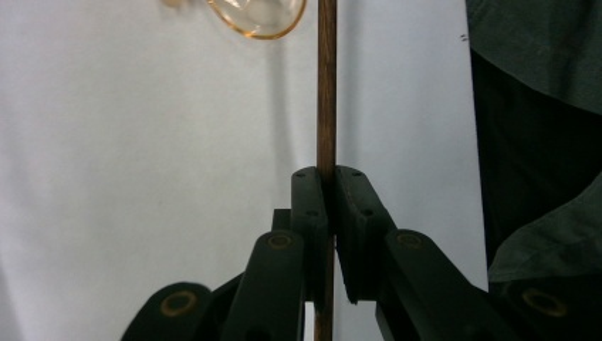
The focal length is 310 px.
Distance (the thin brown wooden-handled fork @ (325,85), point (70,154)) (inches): 4.8
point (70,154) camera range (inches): 5.4
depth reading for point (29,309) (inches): 5.7
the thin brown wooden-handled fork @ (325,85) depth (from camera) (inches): 3.5
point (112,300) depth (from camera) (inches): 5.7
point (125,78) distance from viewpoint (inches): 5.3
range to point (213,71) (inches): 5.2
